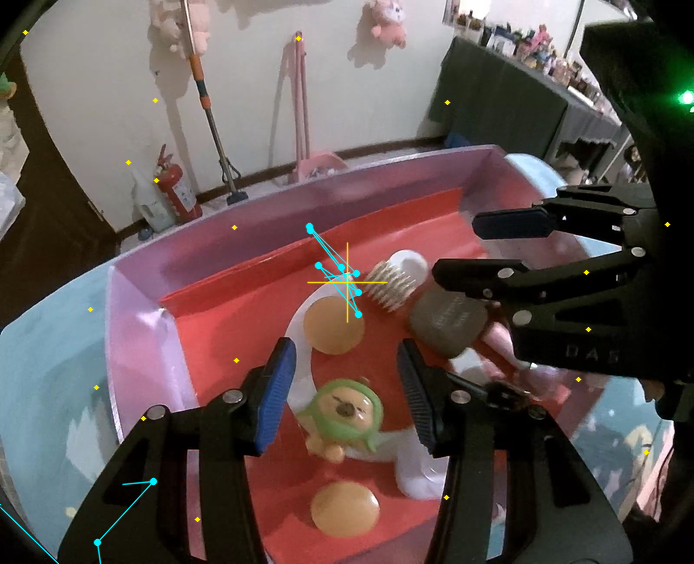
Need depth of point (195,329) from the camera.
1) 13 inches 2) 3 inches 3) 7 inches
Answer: 3
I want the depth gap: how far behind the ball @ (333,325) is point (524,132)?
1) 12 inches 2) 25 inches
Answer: 2
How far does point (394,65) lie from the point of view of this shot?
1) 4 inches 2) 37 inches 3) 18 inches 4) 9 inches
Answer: 2
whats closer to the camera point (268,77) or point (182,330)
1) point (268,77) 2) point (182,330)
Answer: 2
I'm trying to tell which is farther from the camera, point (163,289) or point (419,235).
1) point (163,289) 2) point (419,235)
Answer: 2
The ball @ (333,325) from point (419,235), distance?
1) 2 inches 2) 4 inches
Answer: 2
